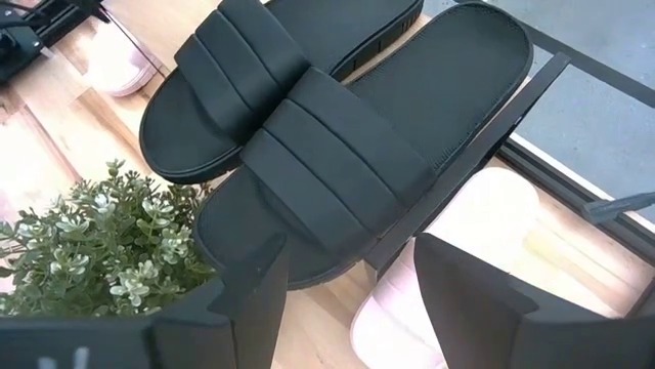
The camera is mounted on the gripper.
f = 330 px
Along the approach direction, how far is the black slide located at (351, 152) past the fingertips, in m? Still 0.095 m.
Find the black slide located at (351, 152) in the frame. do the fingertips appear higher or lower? In the frame, the fingertips appear lower than the black slide located at (351, 152).
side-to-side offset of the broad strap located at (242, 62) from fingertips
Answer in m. Around 0.068 m to the left.
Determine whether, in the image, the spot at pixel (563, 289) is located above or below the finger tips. In the image, the spot at pixel (563, 289) is below the finger tips.
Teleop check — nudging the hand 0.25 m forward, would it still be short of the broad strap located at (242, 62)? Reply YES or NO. NO
